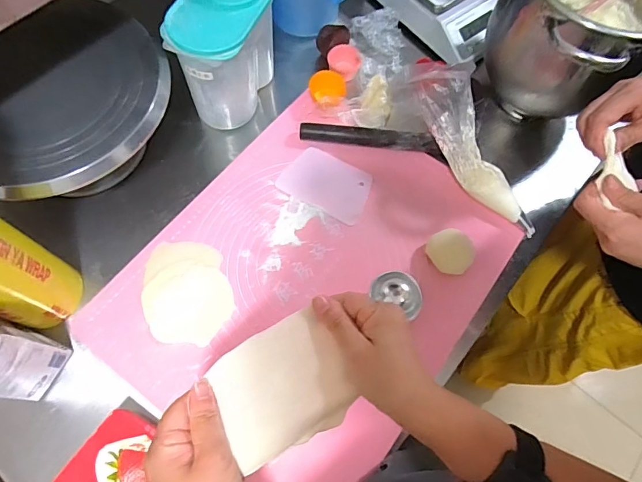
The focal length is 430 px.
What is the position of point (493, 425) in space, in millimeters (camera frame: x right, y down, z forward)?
(121, 130, 304)

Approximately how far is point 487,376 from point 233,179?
862 millimetres

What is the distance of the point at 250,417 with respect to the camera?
1.051 ft

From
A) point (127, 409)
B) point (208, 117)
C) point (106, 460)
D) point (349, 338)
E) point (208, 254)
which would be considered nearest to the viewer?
point (349, 338)

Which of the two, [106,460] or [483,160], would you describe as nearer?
[106,460]

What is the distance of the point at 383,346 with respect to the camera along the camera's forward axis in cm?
31.8

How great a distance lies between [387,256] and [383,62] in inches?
13.31

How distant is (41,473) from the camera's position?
475 mm

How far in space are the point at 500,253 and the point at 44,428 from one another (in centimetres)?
60.8

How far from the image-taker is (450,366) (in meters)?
0.53

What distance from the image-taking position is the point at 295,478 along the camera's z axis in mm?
485

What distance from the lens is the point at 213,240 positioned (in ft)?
1.92

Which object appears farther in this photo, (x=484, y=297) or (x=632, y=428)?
(x=632, y=428)

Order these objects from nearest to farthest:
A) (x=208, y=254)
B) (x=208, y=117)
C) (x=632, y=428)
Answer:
(x=208, y=254)
(x=208, y=117)
(x=632, y=428)

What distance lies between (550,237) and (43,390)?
778 mm

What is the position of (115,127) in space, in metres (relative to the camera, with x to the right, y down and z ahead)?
(-0.240, -0.132, 0.503)

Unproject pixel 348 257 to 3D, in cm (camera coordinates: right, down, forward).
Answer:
(3.7, 2.2, 58.4)

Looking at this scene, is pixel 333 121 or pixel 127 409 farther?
pixel 333 121

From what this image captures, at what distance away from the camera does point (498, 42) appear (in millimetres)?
621

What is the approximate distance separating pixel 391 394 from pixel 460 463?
0.06 meters

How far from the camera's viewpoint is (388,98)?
68.0cm

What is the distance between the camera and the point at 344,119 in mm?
661

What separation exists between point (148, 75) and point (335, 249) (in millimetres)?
321
